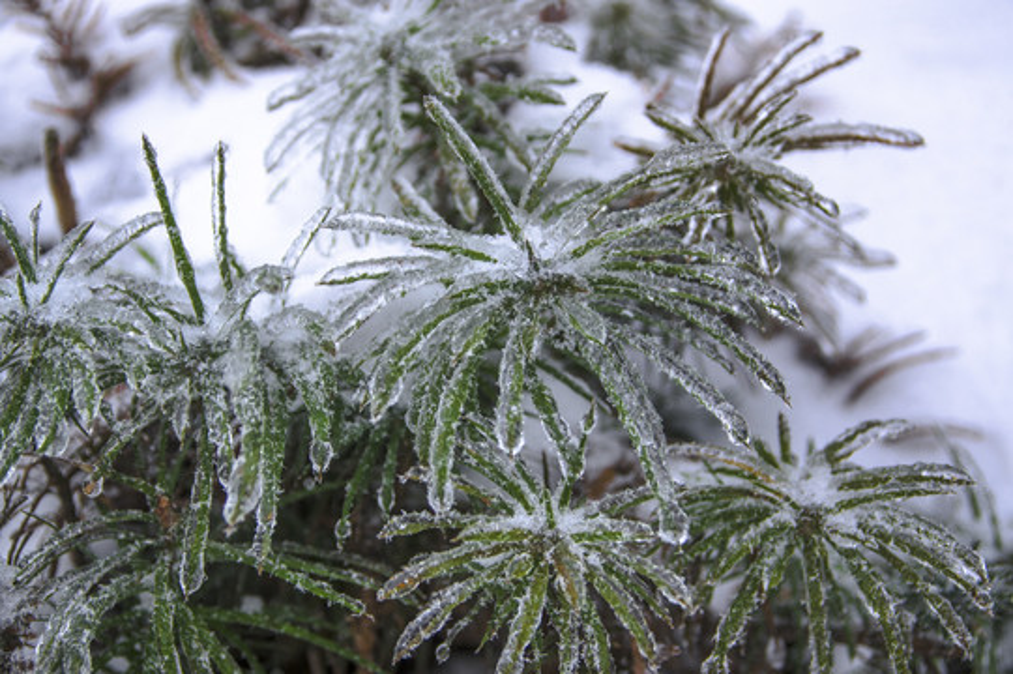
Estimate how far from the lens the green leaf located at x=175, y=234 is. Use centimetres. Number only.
14.5
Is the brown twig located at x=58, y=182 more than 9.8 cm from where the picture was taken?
yes
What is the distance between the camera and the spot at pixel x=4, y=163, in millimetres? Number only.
252
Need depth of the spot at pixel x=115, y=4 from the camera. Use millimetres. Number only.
297
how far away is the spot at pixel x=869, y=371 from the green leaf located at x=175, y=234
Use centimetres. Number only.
17.4
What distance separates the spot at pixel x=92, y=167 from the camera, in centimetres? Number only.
24.8
